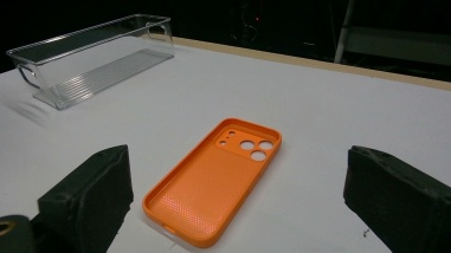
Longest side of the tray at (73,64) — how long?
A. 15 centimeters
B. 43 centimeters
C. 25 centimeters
C.
